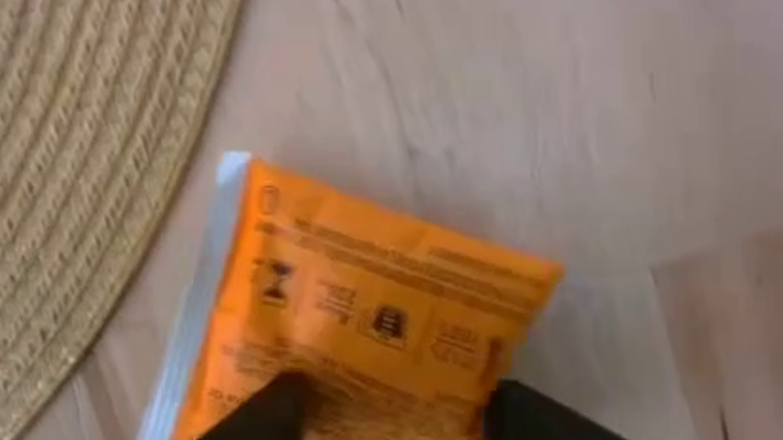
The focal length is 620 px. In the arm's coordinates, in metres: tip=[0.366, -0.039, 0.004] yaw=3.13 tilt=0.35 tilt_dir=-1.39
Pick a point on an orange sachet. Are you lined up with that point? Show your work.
Orange sachet: pixel (355, 416)
Where the gripper would land: (407, 404)
Error right in the image ~ -0.009 m
Error up in the image ~ 0.000 m
Image right, in the arm's axes = (cos(yaw), sin(yaw)) = (cos(3.13), sin(3.13)) = (-1.000, 0.012)
Image up, in the arm's axes = (-sin(yaw), cos(yaw)) = (-0.012, -1.000)
Move = error right * image right + error up * image up = -0.009 * (-1.000, 0.012) + 0.000 * (-0.012, -1.000) = (0.009, 0.000) m
New position = tip + move = (0.366, -0.039) + (0.009, 0.000) = (0.375, -0.039) m
Length of the move = sqrt(0.009**2 + 0.000**2) = 0.009 m
Lined up (within 0.02 m)? 0.009 < 0.02, so yes
